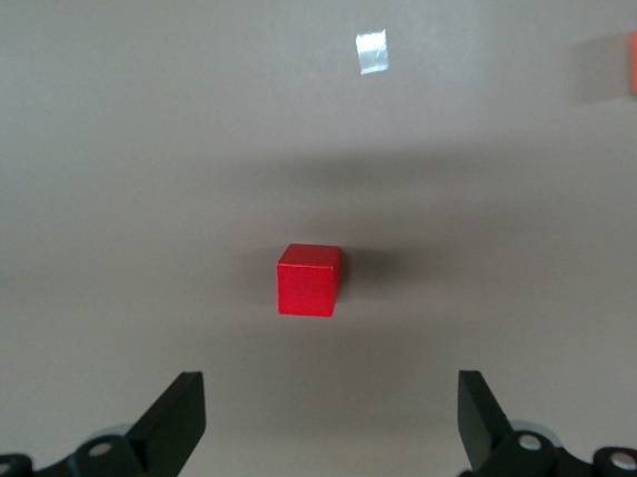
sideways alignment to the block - 3 centimetres to the left
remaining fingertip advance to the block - 20 centimetres
